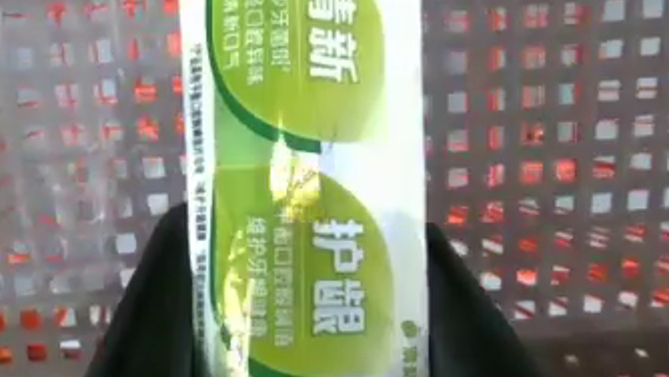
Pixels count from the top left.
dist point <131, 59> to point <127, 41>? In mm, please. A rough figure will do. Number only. 5
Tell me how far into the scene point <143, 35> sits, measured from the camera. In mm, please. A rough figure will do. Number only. 180
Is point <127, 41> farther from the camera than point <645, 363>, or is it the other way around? point <645, 363>
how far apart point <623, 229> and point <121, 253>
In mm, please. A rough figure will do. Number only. 154
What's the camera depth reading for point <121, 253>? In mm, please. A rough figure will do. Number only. 192
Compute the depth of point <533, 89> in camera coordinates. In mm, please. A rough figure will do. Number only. 201
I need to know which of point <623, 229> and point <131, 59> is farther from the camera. point <623, 229>
